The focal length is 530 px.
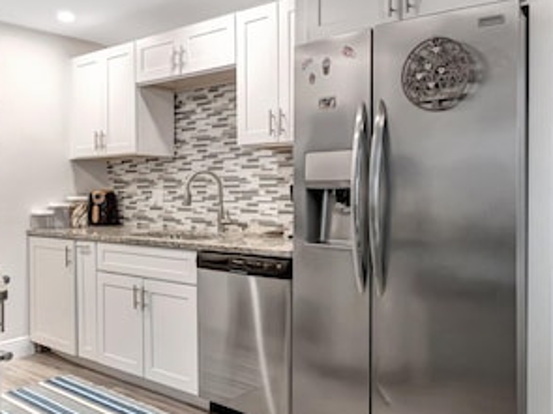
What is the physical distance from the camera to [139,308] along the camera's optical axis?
3.27 meters

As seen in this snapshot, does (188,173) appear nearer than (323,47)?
No

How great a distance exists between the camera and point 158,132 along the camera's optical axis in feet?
13.1

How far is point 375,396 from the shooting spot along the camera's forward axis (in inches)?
83.2

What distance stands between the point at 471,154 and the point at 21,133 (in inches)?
138

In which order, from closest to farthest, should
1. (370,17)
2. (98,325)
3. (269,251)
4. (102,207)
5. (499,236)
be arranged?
1. (499,236)
2. (370,17)
3. (269,251)
4. (98,325)
5. (102,207)

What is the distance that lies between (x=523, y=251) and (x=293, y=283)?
102 centimetres

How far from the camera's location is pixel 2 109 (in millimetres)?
3990

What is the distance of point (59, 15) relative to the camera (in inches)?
151

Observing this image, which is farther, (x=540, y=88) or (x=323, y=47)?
(x=323, y=47)

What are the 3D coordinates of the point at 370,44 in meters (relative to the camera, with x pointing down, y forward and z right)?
(-0.66, 2.10, 0.38)

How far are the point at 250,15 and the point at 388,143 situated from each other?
1506mm

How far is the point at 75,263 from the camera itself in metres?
3.72

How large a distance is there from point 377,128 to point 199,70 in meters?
1.75

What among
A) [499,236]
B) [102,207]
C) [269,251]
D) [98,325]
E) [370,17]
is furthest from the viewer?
[102,207]

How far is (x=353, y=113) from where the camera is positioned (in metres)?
2.16

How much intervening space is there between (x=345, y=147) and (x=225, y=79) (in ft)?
5.62

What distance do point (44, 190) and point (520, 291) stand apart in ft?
12.0

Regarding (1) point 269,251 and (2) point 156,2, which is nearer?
(1) point 269,251

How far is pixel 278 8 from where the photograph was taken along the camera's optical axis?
9.71 ft

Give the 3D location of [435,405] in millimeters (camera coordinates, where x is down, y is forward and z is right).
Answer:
(734, 1946, 594)

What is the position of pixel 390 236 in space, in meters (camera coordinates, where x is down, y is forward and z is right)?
(0.11, 2.03, 0.45)

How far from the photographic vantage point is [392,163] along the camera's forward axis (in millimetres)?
2024
